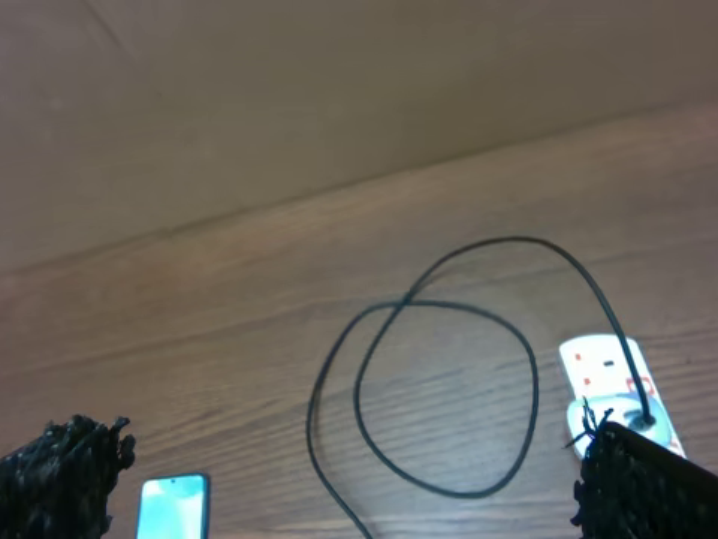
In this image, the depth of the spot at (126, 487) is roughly 20.2 inches.
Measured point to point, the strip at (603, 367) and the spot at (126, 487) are 19.4 inches apart.
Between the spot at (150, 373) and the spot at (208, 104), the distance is 12.5 inches.
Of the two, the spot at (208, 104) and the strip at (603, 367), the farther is the spot at (208, 104).
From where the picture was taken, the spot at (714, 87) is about 21.1 inches away.
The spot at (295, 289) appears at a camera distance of 22.5 inches.
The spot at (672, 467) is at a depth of 2.9 inches.
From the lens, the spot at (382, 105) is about 20.4 inches away.
